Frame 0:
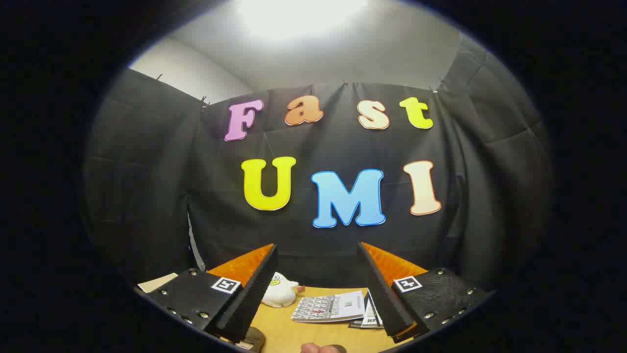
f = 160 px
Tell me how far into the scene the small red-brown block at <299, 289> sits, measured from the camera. 52.3 centimeters
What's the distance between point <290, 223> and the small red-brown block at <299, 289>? 38.1 centimeters
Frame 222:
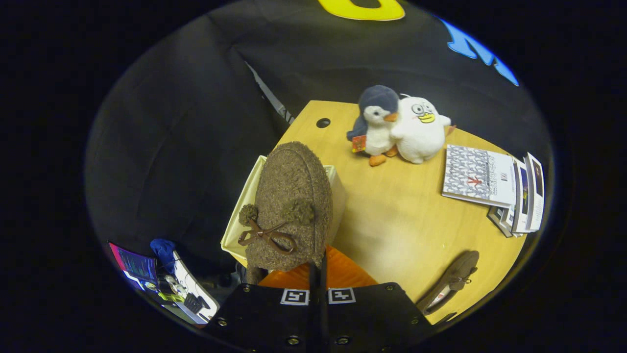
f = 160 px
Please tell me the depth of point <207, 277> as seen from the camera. 86.1 centimeters
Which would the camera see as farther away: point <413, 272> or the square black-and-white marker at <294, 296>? point <413, 272>
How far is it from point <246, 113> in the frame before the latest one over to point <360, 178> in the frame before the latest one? 92.3 centimeters
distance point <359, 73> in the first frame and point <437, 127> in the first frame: 158.6 centimeters
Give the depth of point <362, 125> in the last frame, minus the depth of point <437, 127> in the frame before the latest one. -40.9 centimeters
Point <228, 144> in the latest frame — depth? 72.9 centimeters
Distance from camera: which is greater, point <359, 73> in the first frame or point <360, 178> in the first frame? point <359, 73> in the first frame
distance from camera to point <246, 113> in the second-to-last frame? 96.8 centimeters
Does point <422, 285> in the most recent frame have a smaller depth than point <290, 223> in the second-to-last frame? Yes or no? yes
